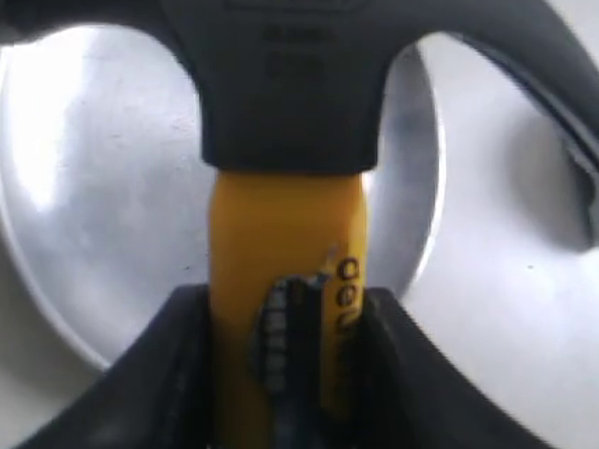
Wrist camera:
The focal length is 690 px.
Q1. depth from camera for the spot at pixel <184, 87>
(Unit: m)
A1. 0.260 m.

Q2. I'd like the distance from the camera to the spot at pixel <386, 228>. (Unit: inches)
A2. 12.0 in.

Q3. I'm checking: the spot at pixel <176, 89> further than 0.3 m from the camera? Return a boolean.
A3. False

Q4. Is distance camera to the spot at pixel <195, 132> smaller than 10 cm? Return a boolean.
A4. False

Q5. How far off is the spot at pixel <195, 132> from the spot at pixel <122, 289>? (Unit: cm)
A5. 6.4 cm.

